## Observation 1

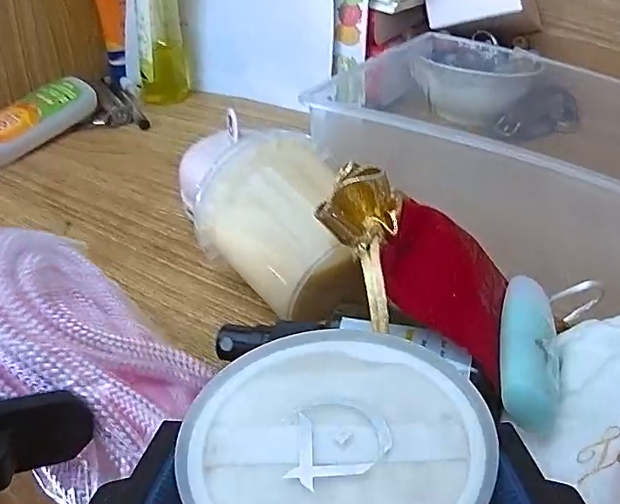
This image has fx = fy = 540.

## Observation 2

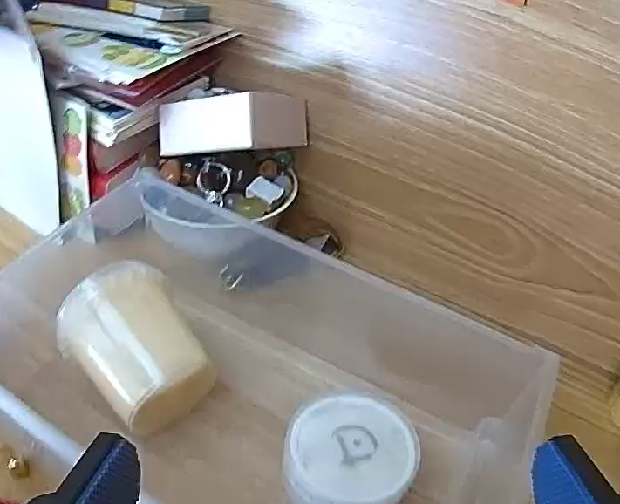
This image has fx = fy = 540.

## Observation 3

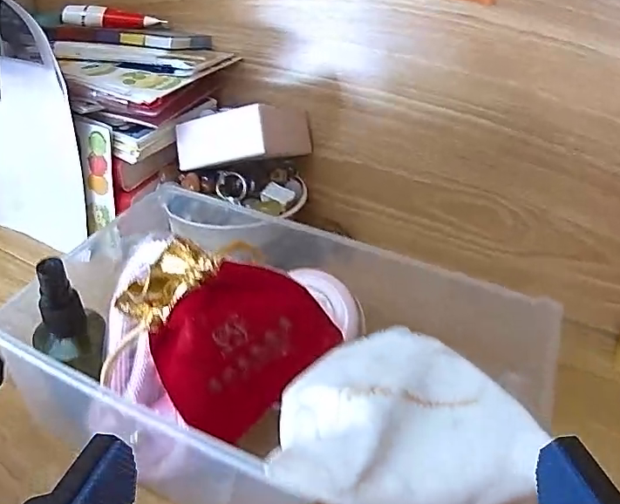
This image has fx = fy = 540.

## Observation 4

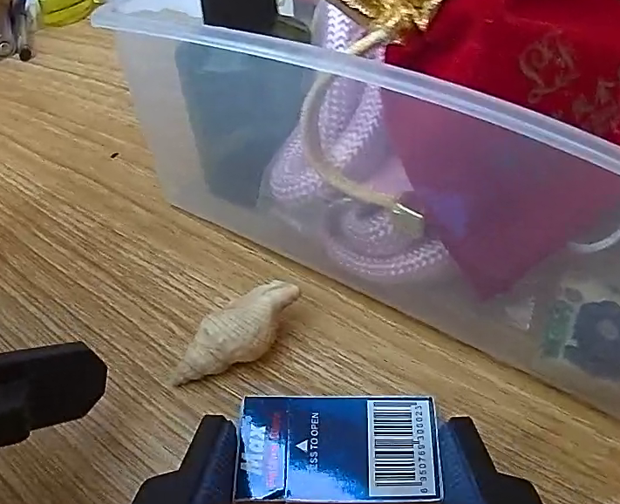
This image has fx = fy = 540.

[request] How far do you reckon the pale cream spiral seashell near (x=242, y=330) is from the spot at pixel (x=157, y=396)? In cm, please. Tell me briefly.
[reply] Roughly 3.0 centimetres.
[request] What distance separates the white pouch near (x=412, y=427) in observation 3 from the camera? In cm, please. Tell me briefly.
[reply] Maybe 18.2 centimetres.
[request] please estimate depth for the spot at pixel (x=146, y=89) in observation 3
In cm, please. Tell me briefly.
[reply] 32.7 centimetres or so.
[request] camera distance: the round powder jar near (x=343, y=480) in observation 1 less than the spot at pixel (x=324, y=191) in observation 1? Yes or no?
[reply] Yes
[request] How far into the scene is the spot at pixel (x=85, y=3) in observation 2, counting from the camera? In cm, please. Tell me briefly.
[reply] Somewhere near 33.3 centimetres.
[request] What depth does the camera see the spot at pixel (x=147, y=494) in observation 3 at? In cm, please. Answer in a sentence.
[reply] The depth is 24.0 centimetres.
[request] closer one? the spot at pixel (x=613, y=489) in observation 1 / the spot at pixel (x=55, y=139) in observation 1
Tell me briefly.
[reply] Going with the spot at pixel (x=613, y=489) in observation 1.
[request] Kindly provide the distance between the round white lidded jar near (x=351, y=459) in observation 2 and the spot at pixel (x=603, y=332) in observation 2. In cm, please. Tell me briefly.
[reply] Just about 21.5 centimetres.
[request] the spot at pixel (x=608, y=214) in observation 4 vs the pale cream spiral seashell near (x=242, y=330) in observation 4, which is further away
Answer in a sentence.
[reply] The pale cream spiral seashell near (x=242, y=330) in observation 4 is farther.
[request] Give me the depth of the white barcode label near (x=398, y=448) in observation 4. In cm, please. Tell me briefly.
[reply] Roughly 11.6 centimetres from the viewpoint.
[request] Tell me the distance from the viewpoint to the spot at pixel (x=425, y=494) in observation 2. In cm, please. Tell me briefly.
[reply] 25.8 centimetres.
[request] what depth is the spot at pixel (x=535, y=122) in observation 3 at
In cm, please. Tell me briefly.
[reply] About 33.1 centimetres from the camera.
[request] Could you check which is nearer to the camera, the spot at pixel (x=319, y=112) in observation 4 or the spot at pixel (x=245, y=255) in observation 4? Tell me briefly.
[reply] Should be the spot at pixel (x=319, y=112) in observation 4.
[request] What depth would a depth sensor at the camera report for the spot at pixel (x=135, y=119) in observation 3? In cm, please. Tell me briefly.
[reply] Estimated at 33.9 centimetres.
